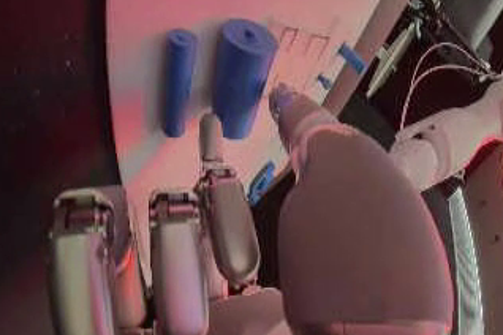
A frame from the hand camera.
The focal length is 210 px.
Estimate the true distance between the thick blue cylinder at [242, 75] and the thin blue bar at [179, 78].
3.3 centimetres

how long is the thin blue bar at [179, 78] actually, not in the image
4.7 centimetres

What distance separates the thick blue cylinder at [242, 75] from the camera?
10.7 centimetres

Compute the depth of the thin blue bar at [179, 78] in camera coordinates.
9.3 centimetres

